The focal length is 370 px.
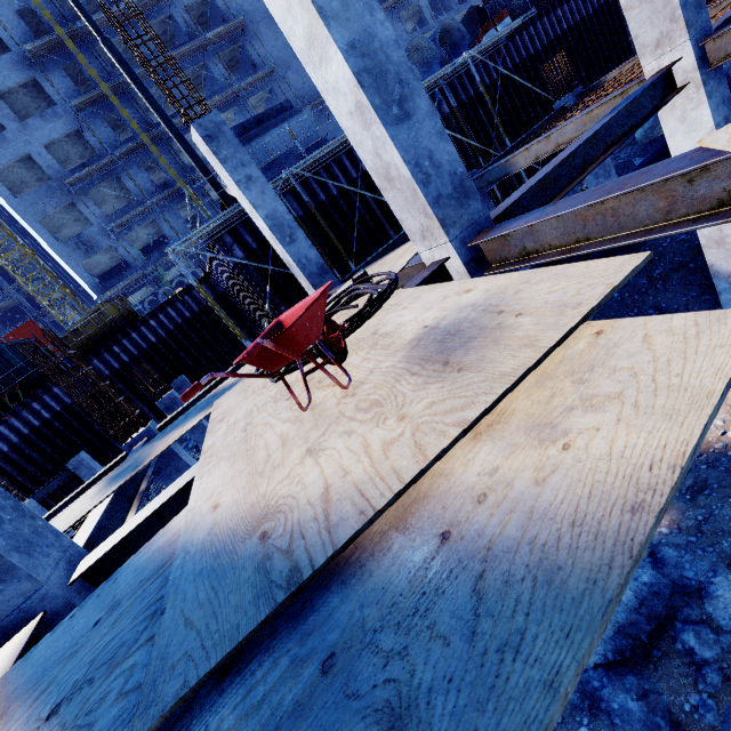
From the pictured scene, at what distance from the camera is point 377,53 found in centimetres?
330

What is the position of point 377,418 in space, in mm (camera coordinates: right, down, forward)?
(56, 247, 1702)

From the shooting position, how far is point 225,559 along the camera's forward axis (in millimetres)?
1512

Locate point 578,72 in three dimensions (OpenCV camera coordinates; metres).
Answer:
(9.93, -13.65, 17.03)

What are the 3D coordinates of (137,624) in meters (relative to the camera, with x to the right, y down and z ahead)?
(-1.03, 1.17, 1.65)

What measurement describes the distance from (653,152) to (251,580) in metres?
12.3

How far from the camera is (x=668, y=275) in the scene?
28.0ft

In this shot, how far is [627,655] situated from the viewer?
3730 mm

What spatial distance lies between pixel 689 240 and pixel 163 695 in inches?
462

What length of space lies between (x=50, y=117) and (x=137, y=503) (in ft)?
123

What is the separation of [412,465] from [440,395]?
373 mm

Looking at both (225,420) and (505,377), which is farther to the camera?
(225,420)

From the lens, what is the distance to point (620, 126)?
16.5 ft

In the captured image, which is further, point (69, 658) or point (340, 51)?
point (340, 51)

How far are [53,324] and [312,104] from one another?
152 feet

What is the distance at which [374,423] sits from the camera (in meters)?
1.69

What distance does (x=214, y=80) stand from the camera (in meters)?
33.7

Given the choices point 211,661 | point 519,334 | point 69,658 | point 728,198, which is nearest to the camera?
point 211,661

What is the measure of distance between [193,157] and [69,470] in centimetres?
1343

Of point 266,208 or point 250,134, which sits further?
point 250,134

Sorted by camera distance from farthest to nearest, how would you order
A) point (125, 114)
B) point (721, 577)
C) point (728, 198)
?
point (125, 114) > point (721, 577) > point (728, 198)

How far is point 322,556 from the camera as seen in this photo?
1.16 m

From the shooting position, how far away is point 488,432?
1.26 metres
